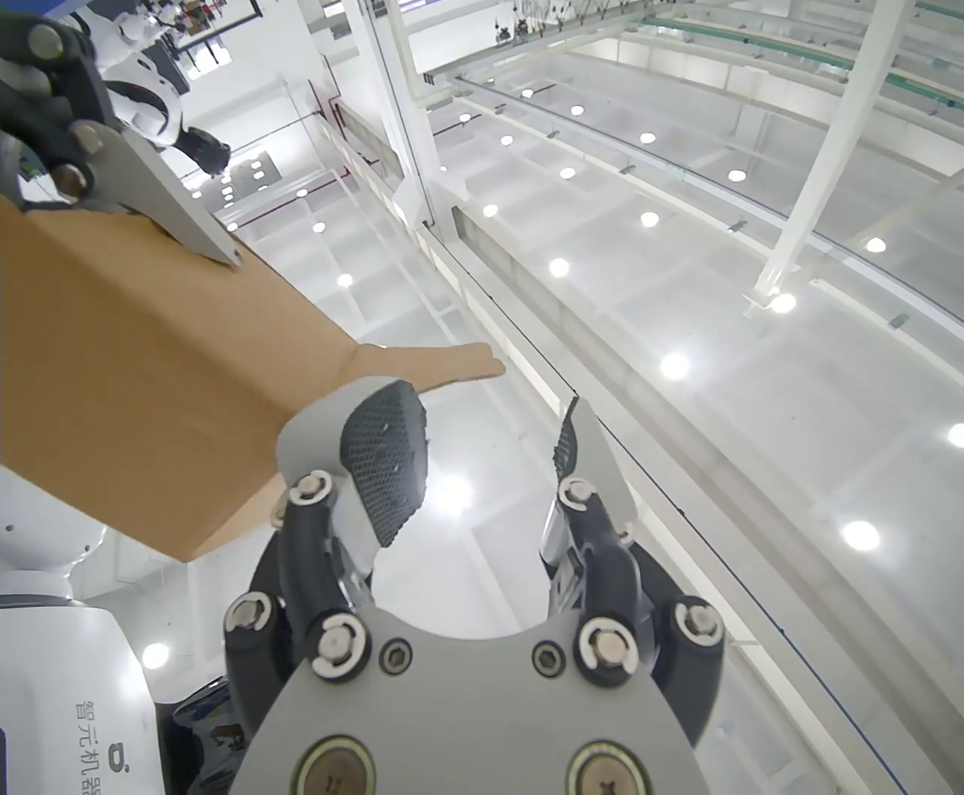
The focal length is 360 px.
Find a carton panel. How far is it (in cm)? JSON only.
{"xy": [135, 361], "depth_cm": 8.2}
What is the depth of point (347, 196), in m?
7.545
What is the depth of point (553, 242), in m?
5.047
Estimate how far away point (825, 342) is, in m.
3.368
